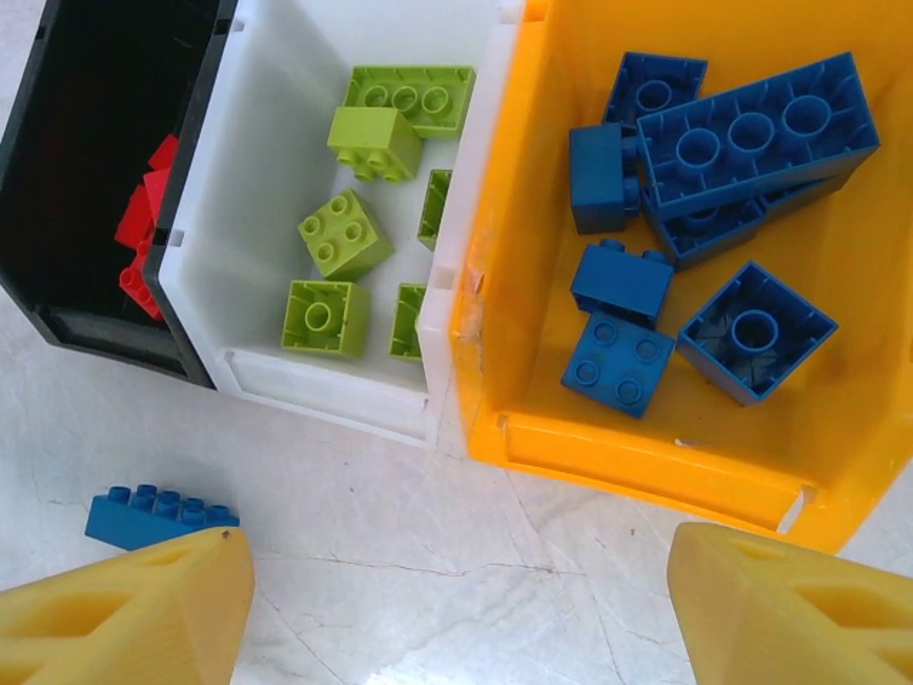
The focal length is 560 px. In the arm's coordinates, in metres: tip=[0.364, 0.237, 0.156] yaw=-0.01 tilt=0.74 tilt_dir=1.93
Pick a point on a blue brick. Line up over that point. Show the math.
Blue brick: pixel (619, 360)
Where the gripper would land: (569, 505)
Error right in the image ≈ 0.024 m
Error up in the image ≈ 0.053 m
Image right, in the arm's axes = (cos(yaw), sin(yaw)) = (cos(-0.01), sin(-0.01)) = (1.000, -0.010)
Image up, in the arm's axes = (-sin(yaw), cos(yaw)) = (0.010, 1.000)
Move = error right × image right + error up × image up = 0.024 × (1.000, -0.010) + 0.053 × (0.010, 1.000) = (0.025, 0.053) m
Target = tip + move = (0.364, 0.237) + (0.025, 0.053) = (0.389, 0.290) m
Distance to move = √(0.025² + 0.053²) = 0.059 m
Lined up already (within 0.02 m)? 0.059 ≥ 0.02, so no
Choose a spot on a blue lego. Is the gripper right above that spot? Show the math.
Blue lego: pixel (756, 331)
Where the gripper would land: (569, 505)
Error right in the image ≈ 0.068 m
Error up in the image ≈ 0.057 m
Image right, in the arm's axes = (cos(yaw), sin(yaw)) = (cos(-0.01), sin(-0.01)) = (1.000, -0.010)
Image up, in the arm's axes = (-sin(yaw), cos(yaw)) = (0.010, 1.000)
Move = error right × image right + error up × image up = 0.068 × (1.000, -0.010) + 0.057 × (0.010, 1.000) = (0.069, 0.056) m
Target = tip + move = (0.364, 0.237) + (0.069, 0.056) = (0.433, 0.293) m
Distance to move = √(0.069² + 0.056²) = 0.089 m
Lined up (within 0.02 m)? 0.089 ≥ 0.02, so no
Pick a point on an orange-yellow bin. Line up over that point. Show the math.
Orange-yellow bin: pixel (825, 445)
Where the gripper would land: (569, 505)
Error right in the image ≈ 0.082 m
Error up in the image ≈ 0.020 m
Image right, in the arm's axes = (cos(yaw), sin(yaw)) = (cos(-0.01), sin(-0.01)) = (1.000, -0.010)
Image up, in the arm's axes = (-sin(yaw), cos(yaw)) = (0.010, 1.000)
Move = error right × image right + error up × image up = 0.082 × (1.000, -0.010) + 0.020 × (0.010, 1.000) = (0.082, 0.019) m
Target = tip + move = (0.364, 0.237) + (0.082, 0.019) = (0.446, 0.256) m
Distance to move = √(0.082² + 0.019²) = 0.084 m
Lined up already (within 0.02 m)? 0.084 ≥ 0.02, so no
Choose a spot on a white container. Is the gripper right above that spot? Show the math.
White container: pixel (264, 170)
Where the gripper would land: (569, 505)
Error right in the image ≈ -0.114 m
Error up in the image ≈ 0.142 m
Image right, in the arm's axes = (cos(yaw), sin(yaw)) = (cos(-0.01), sin(-0.01)) = (1.000, -0.010)
Image up, in the arm's axes = (-sin(yaw), cos(yaw)) = (0.010, 1.000)
Move = error right × image right + error up × image up = -0.114 × (1.000, -0.010) + 0.142 × (0.010, 1.000) = (-0.113, 0.143) m
Target = tip + move = (0.364, 0.237) + (-0.113, 0.143) = (0.251, 0.380) m
Distance to move = √((-0.113)² + 0.143²) = 0.182 m
Lined up (within 0.02 m)? 0.182 ≥ 0.02, so no
